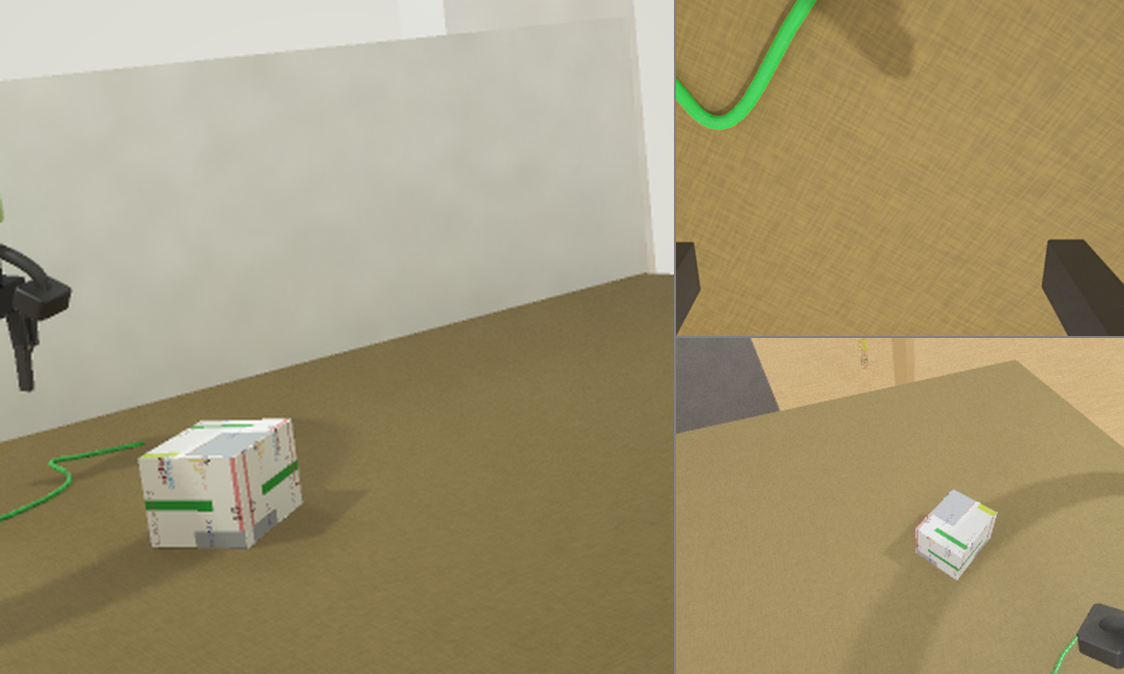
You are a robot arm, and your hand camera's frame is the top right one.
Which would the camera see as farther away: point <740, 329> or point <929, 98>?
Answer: Point <740, 329>
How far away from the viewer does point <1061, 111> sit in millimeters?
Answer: 188 mm
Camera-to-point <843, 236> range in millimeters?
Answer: 219 mm
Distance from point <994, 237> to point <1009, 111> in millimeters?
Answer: 55 mm
